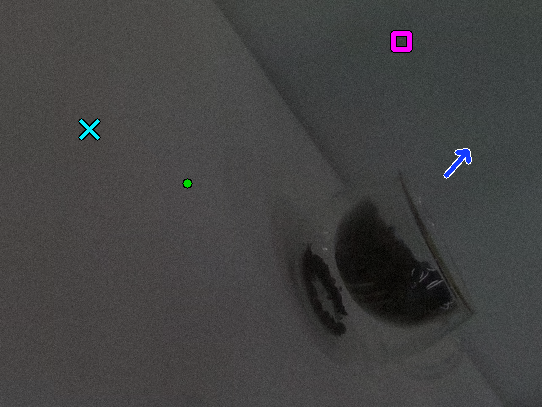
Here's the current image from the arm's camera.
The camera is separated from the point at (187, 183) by 257 mm.
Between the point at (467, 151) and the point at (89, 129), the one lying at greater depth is the point at (467, 151).
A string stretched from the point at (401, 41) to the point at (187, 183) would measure 279 mm.
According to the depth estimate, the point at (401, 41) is 447 mm from the camera.
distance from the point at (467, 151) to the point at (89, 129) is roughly 422 mm
